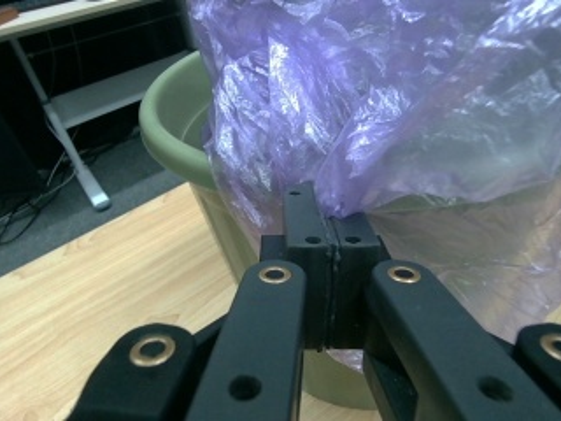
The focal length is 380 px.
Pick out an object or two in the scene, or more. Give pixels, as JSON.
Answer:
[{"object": "bag", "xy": [423, 106]}]

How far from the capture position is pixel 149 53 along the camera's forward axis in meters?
1.986

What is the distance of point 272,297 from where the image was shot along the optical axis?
68 mm

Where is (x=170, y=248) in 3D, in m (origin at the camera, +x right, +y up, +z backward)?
(-0.114, -0.039, -0.399)

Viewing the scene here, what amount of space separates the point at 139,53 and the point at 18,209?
952 millimetres

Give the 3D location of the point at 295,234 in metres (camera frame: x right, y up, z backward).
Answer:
(0.003, -0.005, -0.087)

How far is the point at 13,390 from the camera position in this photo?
11.68 inches

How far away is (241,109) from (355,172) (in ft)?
0.166

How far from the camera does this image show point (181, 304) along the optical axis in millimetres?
339

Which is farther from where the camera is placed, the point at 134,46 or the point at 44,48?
the point at 134,46

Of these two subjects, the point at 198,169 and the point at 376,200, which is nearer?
the point at 376,200

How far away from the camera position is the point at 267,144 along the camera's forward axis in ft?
0.388

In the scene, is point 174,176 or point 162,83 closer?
point 162,83

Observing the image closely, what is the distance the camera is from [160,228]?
0.428 meters

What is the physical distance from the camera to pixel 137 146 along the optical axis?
205.3 cm

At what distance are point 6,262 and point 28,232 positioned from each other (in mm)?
165

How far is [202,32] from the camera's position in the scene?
0.479ft

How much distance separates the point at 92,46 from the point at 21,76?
369 mm
